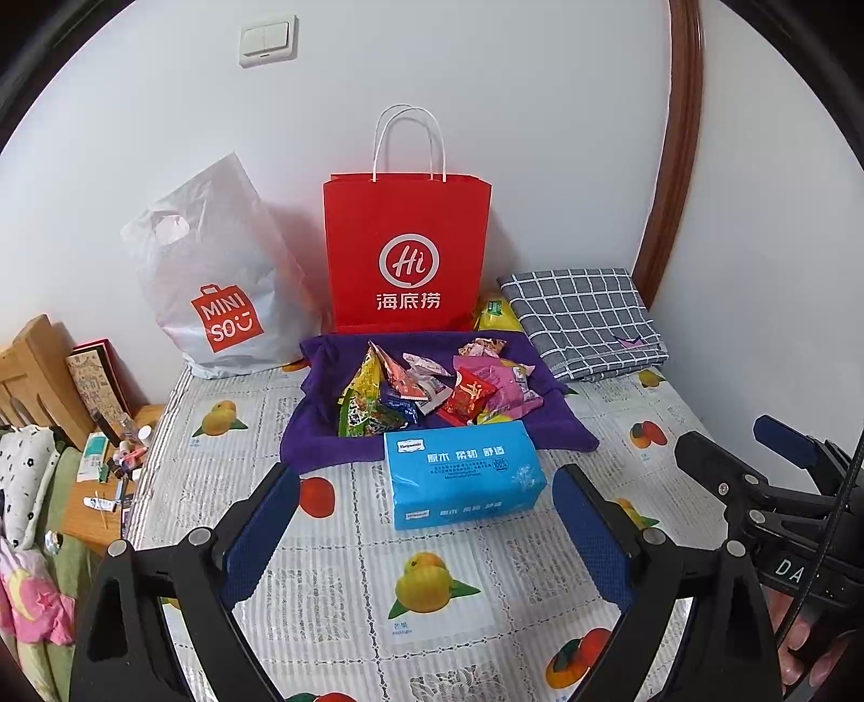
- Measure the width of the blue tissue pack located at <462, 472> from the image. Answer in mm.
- Maybe 99 millimeters.
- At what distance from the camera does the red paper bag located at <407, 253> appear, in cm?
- It's 43.7 centimeters away.
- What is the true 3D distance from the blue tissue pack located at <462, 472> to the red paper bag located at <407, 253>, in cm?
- The distance is about 29.8 centimeters.
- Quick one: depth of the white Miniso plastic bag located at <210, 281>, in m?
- 0.352 meters, roughly.
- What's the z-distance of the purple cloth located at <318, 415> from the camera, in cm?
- 38.3 centimeters from the camera.
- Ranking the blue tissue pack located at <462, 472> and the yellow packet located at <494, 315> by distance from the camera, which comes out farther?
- The yellow packet is the farther one.
